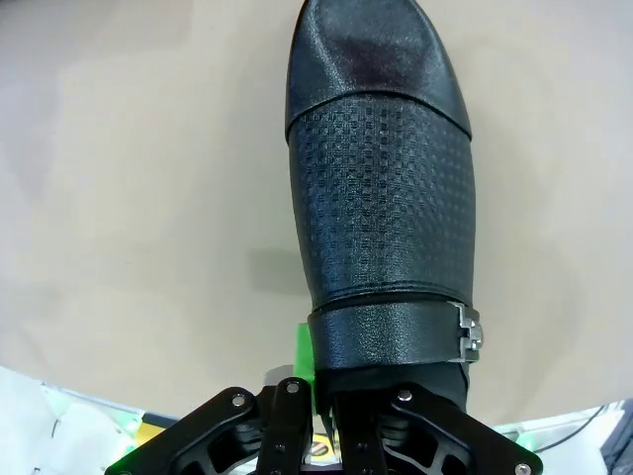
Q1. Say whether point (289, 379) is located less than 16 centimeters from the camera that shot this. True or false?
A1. True.

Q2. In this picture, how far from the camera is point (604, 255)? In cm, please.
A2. 19.3 centimeters.

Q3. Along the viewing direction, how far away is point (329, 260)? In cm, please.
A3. 12.5 centimeters.

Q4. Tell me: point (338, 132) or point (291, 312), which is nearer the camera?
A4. Point (338, 132).

